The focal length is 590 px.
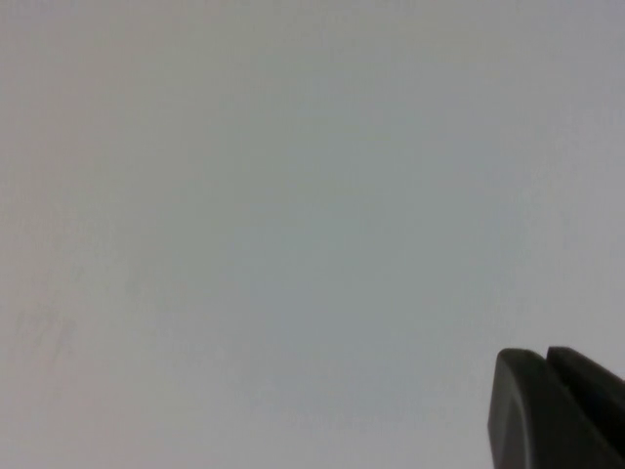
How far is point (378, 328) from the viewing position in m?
0.355

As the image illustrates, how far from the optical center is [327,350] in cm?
35.5

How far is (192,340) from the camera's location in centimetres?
35.8

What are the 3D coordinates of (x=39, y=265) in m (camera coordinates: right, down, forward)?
(-0.166, 0.015, 0.362)

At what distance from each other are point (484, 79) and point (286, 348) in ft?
0.663

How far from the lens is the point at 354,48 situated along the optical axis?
0.364m

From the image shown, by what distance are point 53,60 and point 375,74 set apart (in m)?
0.198

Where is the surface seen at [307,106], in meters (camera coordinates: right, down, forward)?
(-0.005, -0.082, 0.363)

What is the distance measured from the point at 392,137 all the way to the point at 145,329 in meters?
0.189

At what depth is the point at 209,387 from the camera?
0.356 metres

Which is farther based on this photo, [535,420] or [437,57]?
[437,57]

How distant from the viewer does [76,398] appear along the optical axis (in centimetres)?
35.7

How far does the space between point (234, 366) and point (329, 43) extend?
0.205 meters

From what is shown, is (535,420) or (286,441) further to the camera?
(286,441)

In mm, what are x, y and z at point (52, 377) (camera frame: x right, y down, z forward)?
(-157, 82, 359)

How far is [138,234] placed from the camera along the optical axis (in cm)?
36.2

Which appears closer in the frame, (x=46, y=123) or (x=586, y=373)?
(x=586, y=373)

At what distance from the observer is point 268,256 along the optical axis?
0.359 meters

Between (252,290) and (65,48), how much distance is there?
188 mm

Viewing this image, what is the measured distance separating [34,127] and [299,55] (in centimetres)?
16.8

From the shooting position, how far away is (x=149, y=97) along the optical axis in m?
0.366
